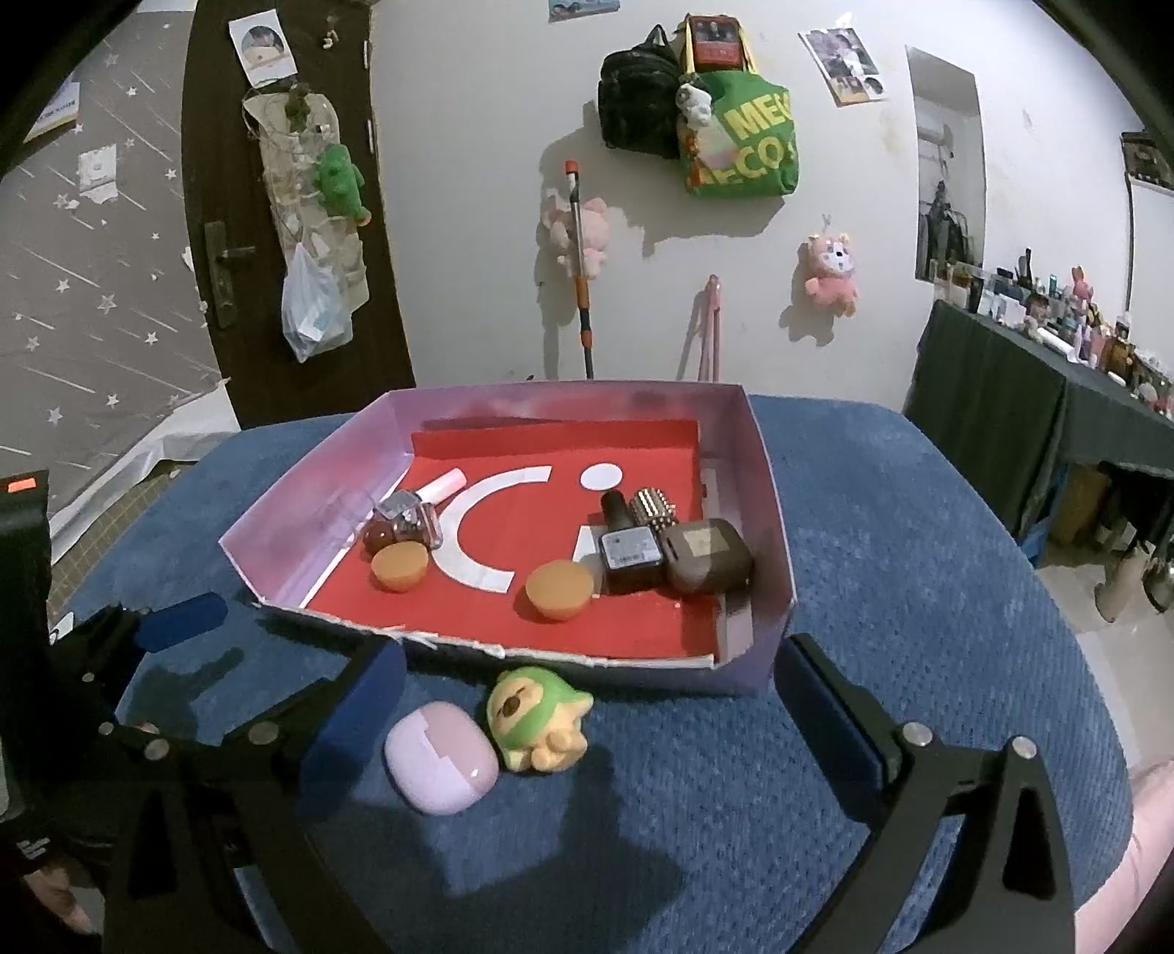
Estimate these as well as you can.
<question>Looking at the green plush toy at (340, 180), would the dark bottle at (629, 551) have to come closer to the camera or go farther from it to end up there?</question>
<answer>Farther</answer>
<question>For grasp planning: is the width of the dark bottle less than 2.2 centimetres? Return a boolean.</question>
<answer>False</answer>
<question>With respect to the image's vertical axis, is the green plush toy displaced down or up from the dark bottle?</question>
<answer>Up</answer>
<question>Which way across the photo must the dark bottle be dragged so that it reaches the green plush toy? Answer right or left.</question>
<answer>Left</answer>
